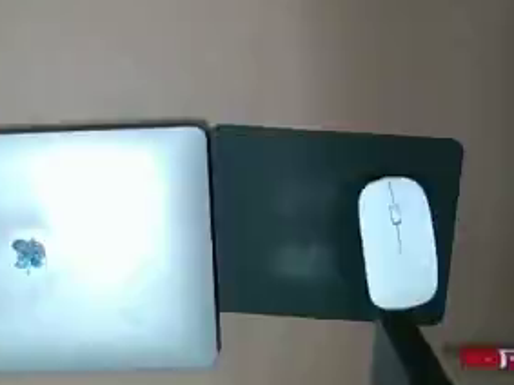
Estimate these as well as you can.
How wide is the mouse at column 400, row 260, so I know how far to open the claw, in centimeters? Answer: 5.6
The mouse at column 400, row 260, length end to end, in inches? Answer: 4.4
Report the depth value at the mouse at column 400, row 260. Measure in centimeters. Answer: 56.7
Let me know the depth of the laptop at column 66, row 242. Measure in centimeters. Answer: 59.1
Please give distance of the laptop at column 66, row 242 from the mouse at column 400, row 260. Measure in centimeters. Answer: 27.5
